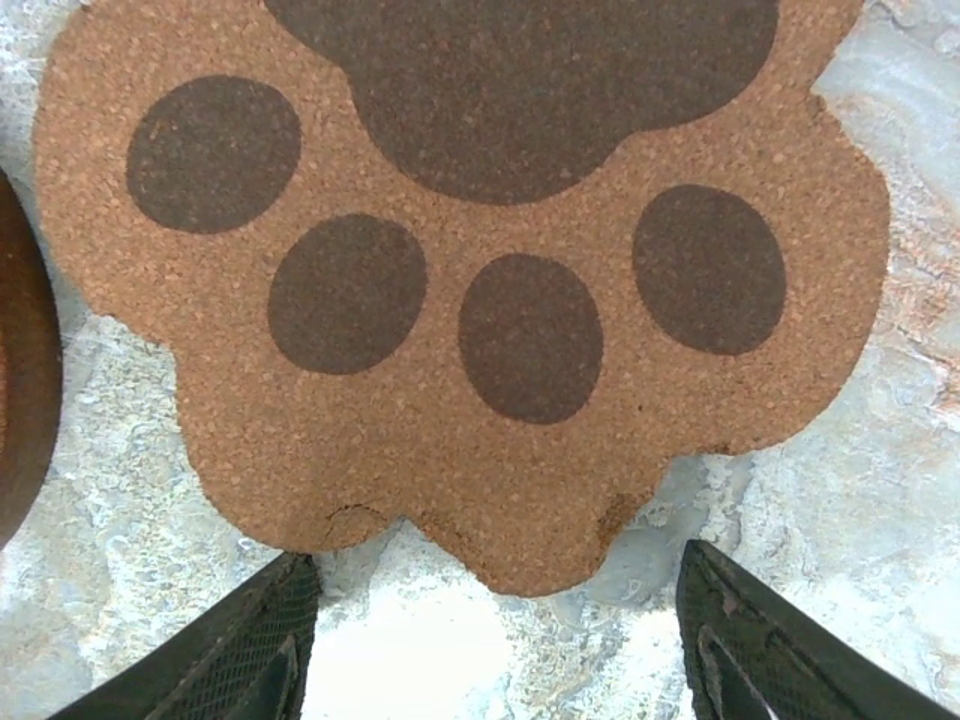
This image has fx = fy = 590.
how far is the cork paw-print coaster at x=450, y=285 in front of gripper along the direction its pointing
(Unit: centimetres)
0.9 centimetres
Operator question: how far should I jog the arm left/right and up/down to center on the cork paw-print coaster at x=450, y=285 in centimetres?
left by 0.7 centimetres / up by 4.6 centimetres
